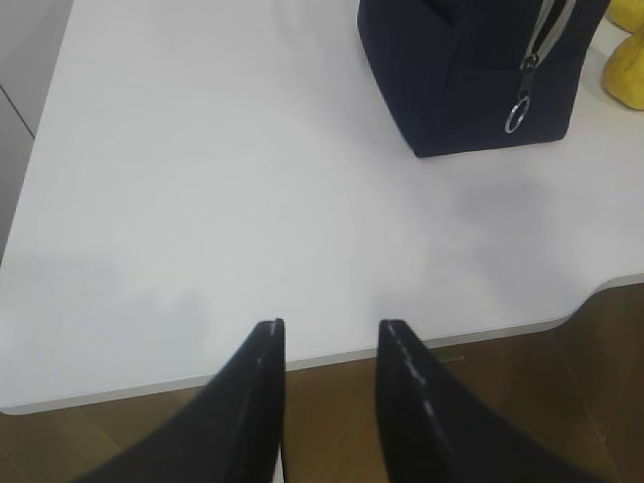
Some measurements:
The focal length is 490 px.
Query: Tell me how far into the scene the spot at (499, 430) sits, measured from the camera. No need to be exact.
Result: Approximately 0.07 m.
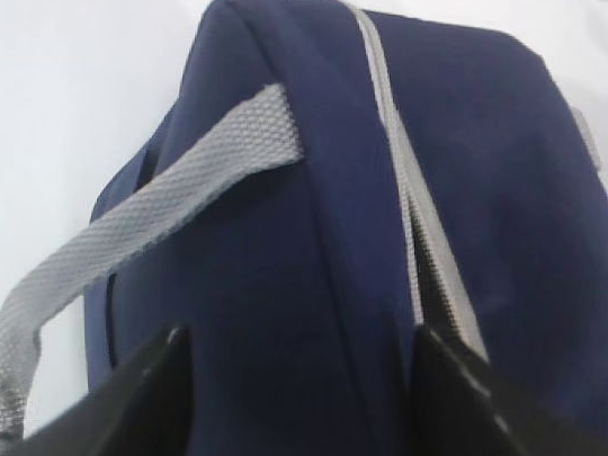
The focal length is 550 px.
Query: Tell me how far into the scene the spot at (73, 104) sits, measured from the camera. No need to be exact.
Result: Approximately 0.33 m.
